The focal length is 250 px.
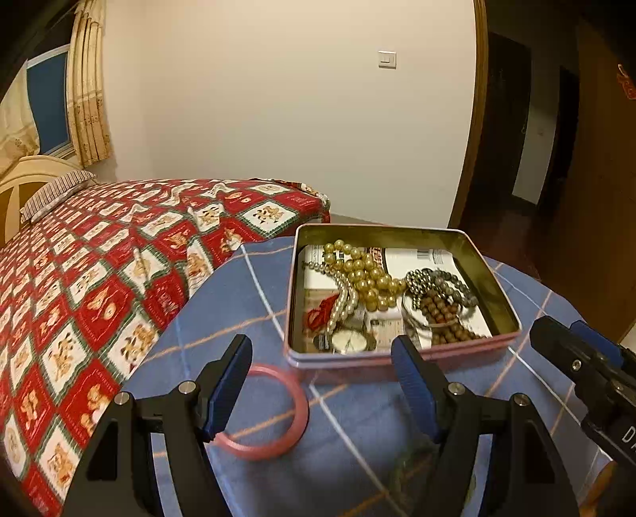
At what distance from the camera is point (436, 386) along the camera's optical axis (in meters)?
0.073

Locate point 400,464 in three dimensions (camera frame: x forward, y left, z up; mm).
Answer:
(123, -55, -130)

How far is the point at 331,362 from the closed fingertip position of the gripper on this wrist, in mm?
30

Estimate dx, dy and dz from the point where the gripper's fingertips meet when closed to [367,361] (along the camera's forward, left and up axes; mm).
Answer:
(20, -31, -22)

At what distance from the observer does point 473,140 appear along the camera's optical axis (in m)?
0.896

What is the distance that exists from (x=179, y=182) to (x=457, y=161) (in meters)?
1.227

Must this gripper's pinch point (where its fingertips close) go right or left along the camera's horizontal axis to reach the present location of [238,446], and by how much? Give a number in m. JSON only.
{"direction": "left", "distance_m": 0.056}

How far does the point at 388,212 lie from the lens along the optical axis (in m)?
1.338

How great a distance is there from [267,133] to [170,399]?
4.917ft

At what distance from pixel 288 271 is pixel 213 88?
1.612m

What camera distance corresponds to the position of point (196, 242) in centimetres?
30.2

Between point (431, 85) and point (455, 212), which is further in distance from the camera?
point (455, 212)

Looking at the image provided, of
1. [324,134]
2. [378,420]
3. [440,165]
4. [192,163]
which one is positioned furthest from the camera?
[192,163]

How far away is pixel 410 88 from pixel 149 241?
1.221 meters

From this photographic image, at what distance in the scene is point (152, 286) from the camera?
0.805ft

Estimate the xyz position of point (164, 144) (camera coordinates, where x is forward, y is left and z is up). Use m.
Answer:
(1.516, 1.297, 1.076)

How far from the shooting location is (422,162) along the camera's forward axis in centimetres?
108.2

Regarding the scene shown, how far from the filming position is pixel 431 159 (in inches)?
41.56

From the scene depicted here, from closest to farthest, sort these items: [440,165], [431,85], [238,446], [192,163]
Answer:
[238,446] → [431,85] → [440,165] → [192,163]

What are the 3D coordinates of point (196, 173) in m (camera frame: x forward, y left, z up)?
(1.606, 0.955, 0.773)

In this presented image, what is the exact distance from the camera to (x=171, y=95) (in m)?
1.207

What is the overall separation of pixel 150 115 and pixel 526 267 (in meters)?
3.172

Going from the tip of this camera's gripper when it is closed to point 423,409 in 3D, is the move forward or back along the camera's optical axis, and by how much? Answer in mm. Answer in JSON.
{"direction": "back", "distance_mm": 60}

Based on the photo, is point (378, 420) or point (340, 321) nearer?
point (378, 420)

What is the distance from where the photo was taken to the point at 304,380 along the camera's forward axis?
0.171 m

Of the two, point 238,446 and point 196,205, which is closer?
point 238,446

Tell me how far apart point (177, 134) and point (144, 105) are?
0.573 m
